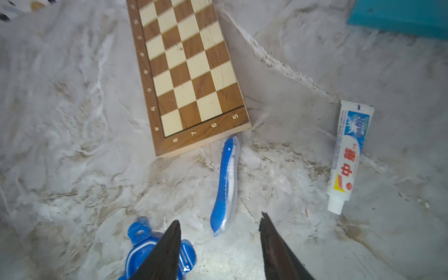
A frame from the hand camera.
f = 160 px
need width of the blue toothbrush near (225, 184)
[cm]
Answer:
around 2.2 centimetres
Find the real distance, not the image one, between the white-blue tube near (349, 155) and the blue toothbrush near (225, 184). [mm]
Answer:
around 125 millimetres
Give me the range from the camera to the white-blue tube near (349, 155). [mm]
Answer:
around 148 millimetres
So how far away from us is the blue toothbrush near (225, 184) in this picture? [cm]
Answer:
around 18.2 centimetres
